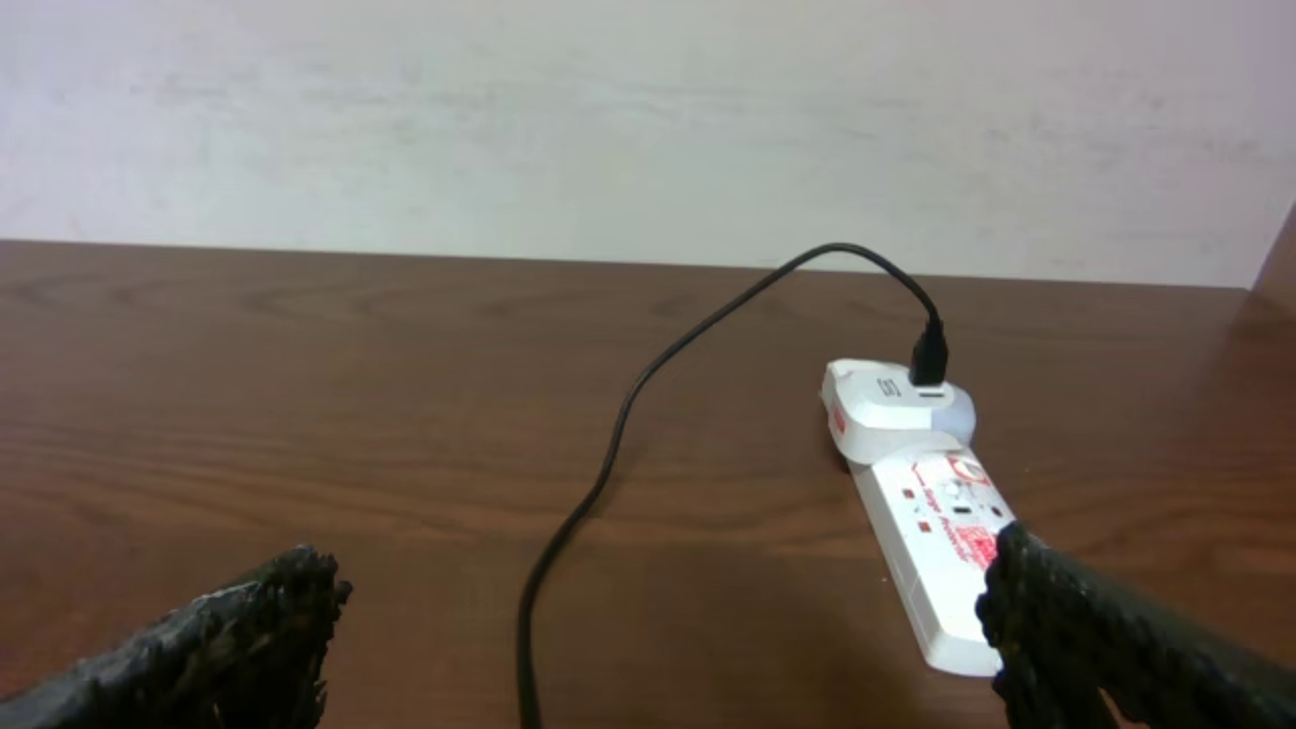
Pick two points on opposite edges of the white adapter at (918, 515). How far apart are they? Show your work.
Physical span: about 6.4 cm
Edge pixels: (877, 533), (991, 485)
Span in pixels = sqrt((991 - 877)^2 + (533 - 485)^2) = 124 px
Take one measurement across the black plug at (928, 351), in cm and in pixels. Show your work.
Physical span: about 3.4 cm
Edge pixels: (928, 322), (928, 385)
Span in pixels = 385 - 322 = 63 px
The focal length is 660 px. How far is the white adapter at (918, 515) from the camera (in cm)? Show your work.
Distance from the camera = focal length * physical span / span in pixels = 660 * 6.4 / 124 = 34.1 cm
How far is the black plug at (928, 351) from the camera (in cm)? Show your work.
Distance from the camera = focal length * physical span / span in pixels = 660 * 3.4 / 63 = 35.6 cm
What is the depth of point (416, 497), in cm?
34.4
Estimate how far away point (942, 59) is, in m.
0.53
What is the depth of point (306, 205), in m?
0.60
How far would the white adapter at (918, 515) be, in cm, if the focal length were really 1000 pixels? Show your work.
Distance from the camera = focal length * physical span / span in pixels = 1000 * 6.4 / 124 = 51.6 cm
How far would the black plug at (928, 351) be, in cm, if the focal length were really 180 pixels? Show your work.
Distance from the camera = focal length * physical span / span in pixels = 180 * 3.4 / 63 = 9.7 cm
